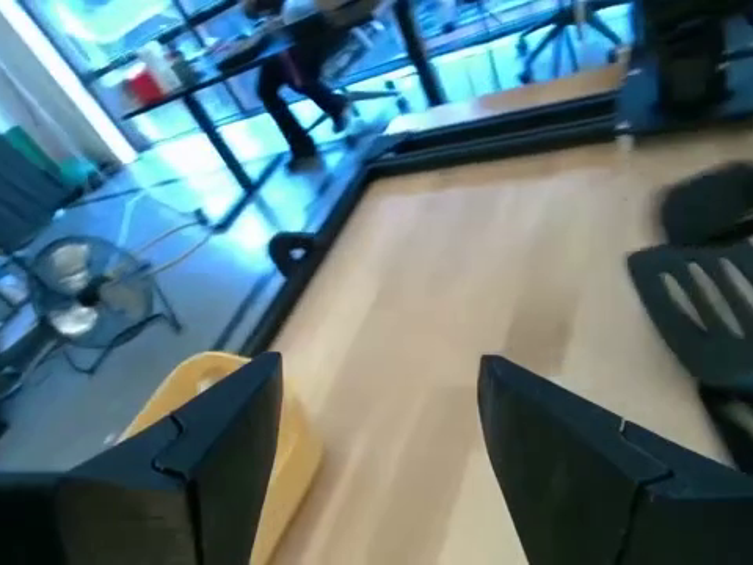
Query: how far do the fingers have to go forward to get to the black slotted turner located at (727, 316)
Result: 19.3cm
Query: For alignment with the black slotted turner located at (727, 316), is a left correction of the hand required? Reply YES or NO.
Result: NO
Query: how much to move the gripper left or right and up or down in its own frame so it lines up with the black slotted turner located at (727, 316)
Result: 23.6cm to the right, 6.8cm down
